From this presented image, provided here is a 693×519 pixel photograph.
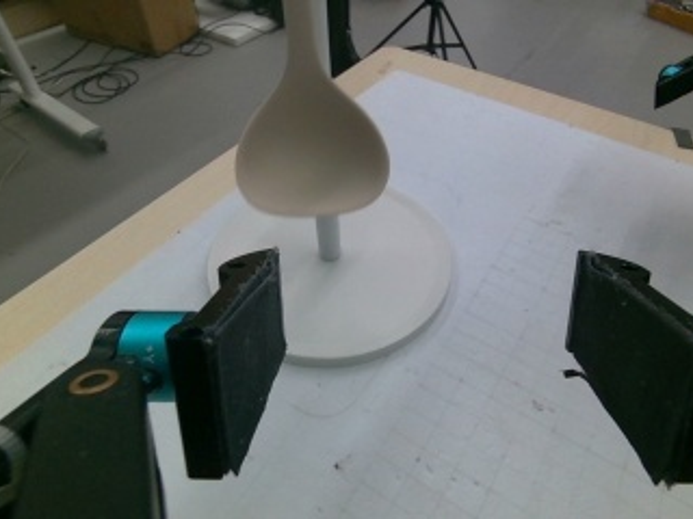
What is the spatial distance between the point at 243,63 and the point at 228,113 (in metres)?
0.39

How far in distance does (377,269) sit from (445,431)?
0.14 metres

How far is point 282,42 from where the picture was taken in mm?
2146

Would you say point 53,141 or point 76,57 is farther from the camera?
point 76,57

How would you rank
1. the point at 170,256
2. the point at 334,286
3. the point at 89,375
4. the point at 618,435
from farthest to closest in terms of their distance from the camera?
1. the point at 170,256
2. the point at 334,286
3. the point at 618,435
4. the point at 89,375

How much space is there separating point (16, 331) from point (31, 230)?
1171 millimetres

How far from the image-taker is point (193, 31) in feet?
6.88

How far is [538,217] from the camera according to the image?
0.45m

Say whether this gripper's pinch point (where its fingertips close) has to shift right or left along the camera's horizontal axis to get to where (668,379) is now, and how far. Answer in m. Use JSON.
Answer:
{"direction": "right", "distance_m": 0.032}

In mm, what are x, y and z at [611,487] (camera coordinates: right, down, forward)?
(168, 145, 284)

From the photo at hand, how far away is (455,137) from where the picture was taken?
54.6 centimetres

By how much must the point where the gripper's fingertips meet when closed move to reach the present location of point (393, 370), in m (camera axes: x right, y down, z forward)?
(0.016, 0.076, 0.231)

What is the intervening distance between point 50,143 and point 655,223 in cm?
178.0

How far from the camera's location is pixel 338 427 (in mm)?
316

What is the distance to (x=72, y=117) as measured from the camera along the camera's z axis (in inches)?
62.55

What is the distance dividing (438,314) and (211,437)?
316mm

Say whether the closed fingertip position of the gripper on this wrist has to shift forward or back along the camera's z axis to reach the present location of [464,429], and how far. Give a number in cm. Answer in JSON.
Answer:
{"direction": "forward", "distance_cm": 20.1}

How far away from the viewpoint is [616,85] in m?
1.85

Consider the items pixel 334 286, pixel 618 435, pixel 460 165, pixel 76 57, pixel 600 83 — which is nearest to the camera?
pixel 618 435

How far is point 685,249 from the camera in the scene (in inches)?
16.61

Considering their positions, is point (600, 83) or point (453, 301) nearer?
point (453, 301)

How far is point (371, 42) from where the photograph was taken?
201.6cm

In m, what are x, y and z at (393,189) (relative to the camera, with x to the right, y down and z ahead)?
(0.047, -0.070, 0.464)

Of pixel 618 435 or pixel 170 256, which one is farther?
pixel 170 256

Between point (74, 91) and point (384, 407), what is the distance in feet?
6.54

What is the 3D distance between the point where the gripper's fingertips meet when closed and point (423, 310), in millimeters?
261

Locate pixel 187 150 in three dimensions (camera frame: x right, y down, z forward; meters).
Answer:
(-0.527, -0.365, 1.597)
